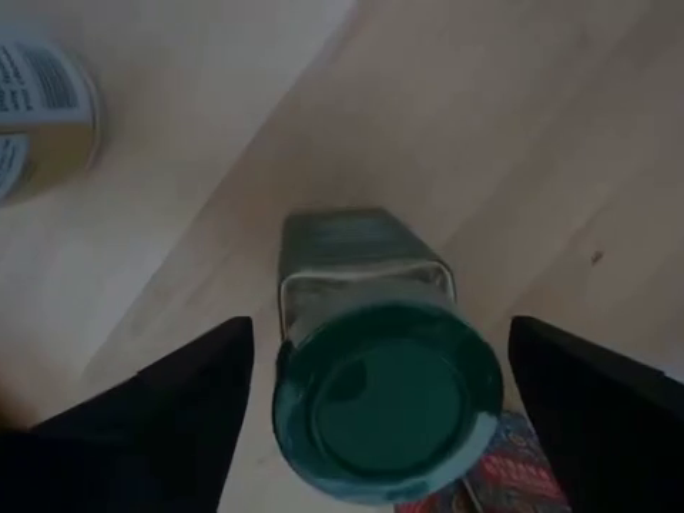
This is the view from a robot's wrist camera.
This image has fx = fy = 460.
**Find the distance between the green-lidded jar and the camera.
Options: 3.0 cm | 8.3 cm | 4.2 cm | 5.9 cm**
8.3 cm

